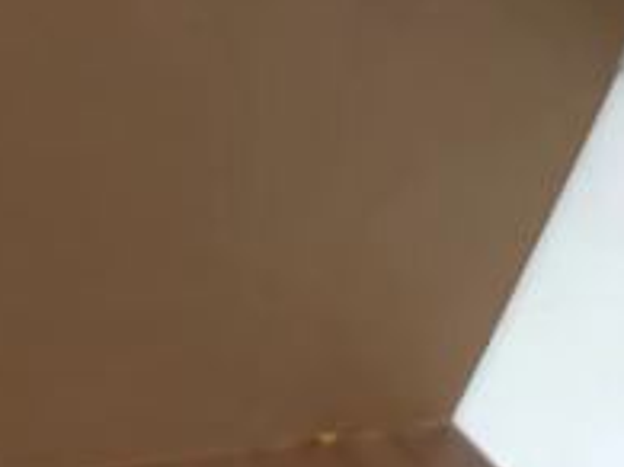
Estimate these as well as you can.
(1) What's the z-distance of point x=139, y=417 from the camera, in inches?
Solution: ~28in
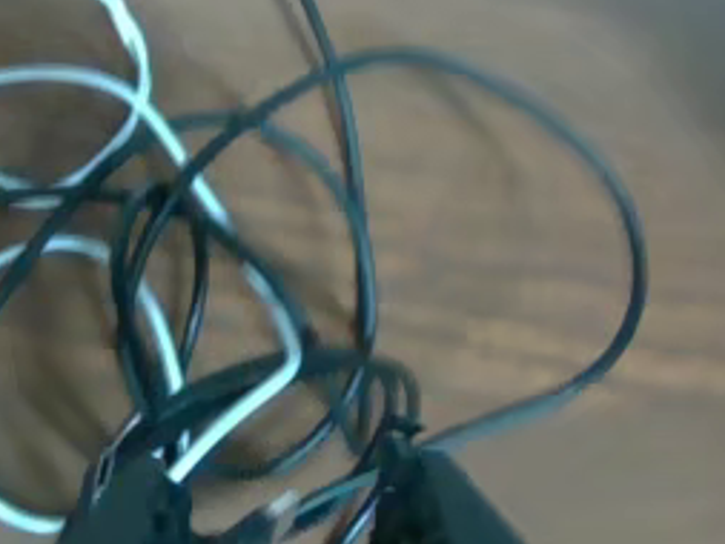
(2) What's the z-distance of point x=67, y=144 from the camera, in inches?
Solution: ~12in
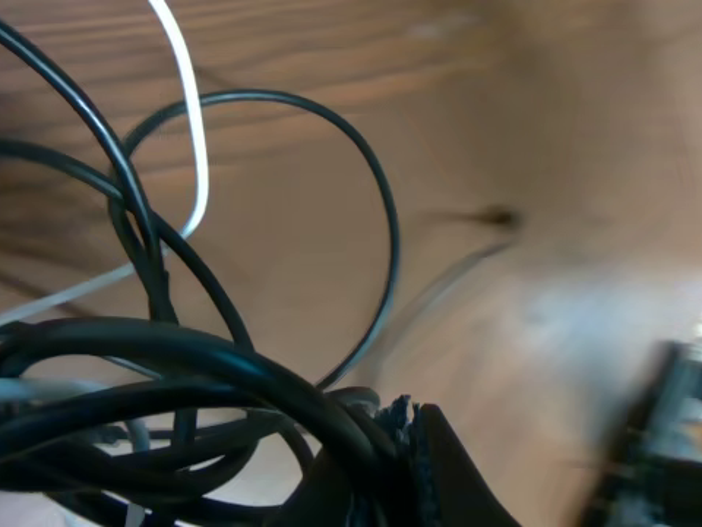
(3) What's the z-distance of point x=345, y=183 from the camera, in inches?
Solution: ~12in
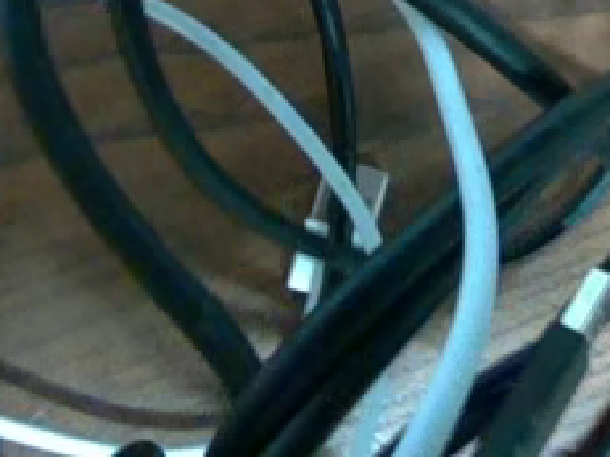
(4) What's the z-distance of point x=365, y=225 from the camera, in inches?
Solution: ~7in
